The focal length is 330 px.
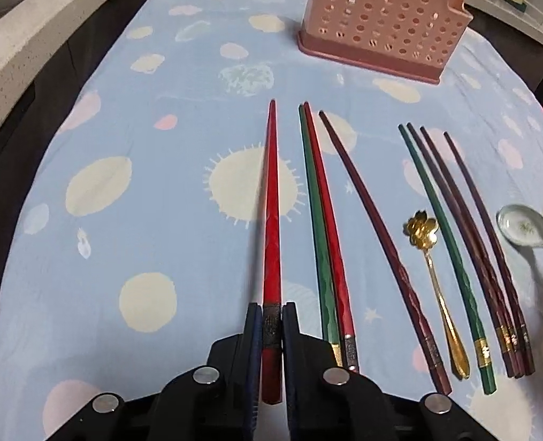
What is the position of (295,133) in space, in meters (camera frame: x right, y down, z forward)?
(0.019, -0.069, 0.253)

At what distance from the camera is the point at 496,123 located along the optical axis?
1.083ft

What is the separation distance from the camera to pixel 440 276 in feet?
0.668

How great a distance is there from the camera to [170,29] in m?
0.324

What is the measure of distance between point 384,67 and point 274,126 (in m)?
0.185

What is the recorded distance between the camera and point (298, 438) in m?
0.061

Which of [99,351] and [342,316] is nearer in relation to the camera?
[99,351]

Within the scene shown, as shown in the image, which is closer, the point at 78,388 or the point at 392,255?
the point at 78,388

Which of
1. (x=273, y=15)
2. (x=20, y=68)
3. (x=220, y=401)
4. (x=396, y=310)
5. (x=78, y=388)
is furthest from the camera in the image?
(x=273, y=15)

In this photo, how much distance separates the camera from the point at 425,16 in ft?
0.902

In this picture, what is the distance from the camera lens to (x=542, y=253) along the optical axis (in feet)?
0.754

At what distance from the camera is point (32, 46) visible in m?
0.216

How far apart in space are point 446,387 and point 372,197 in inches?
5.53

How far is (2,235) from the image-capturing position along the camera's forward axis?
183 millimetres

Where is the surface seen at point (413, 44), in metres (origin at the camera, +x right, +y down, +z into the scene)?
(0.159, -0.198, 0.308)

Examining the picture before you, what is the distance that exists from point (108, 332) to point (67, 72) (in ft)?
1.080

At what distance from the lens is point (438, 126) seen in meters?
0.295

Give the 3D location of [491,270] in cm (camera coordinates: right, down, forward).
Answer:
(16.6, 3.7, 20.7)

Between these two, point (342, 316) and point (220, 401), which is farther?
point (342, 316)

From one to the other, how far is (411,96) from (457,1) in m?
0.157

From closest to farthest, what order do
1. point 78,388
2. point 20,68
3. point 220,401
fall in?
point 220,401, point 78,388, point 20,68

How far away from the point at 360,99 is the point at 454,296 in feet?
0.653

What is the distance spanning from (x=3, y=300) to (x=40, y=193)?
0.081m
